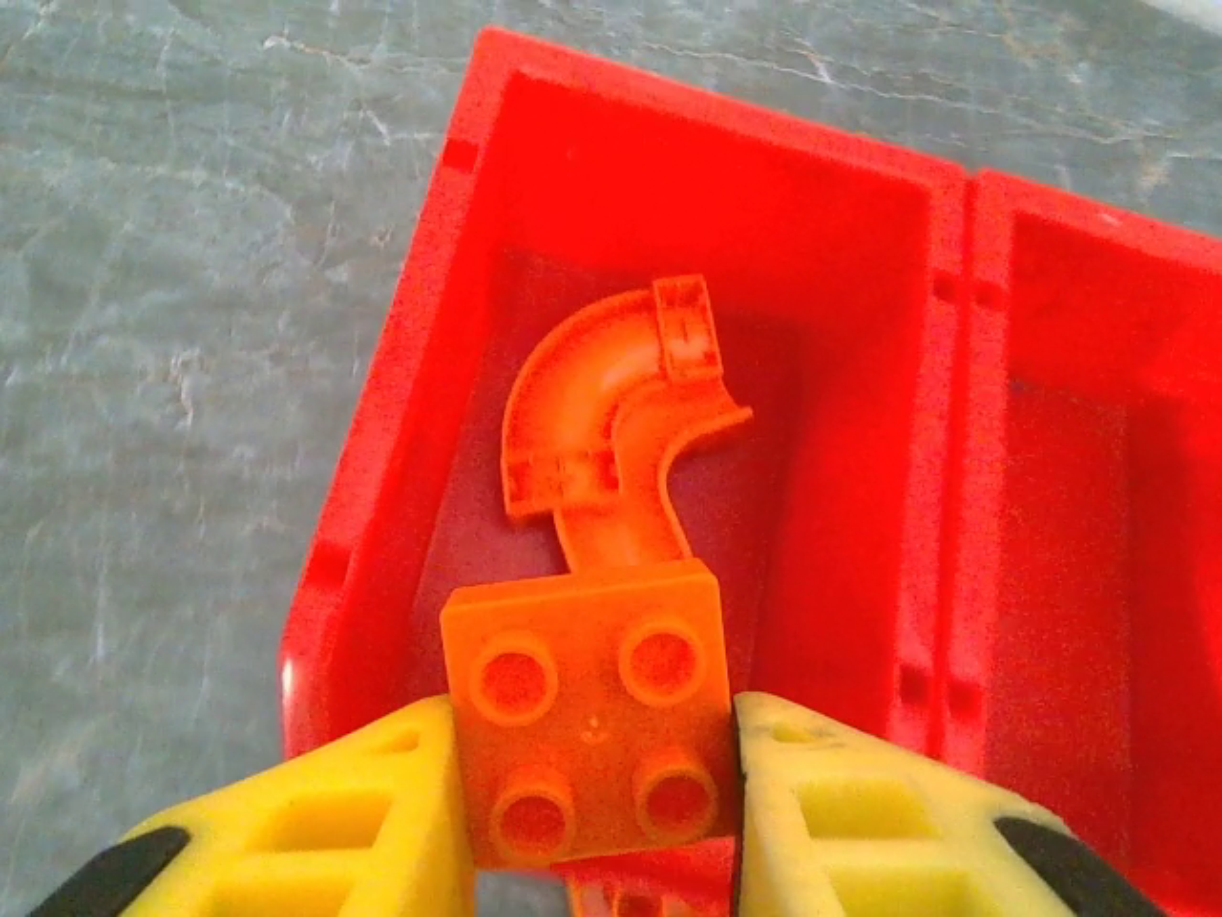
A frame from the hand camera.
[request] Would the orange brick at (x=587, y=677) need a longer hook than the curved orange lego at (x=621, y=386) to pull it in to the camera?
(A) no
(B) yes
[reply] (A) no
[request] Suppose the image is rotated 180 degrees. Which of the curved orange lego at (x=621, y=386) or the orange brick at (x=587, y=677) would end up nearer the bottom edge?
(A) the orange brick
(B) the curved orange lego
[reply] (B) the curved orange lego
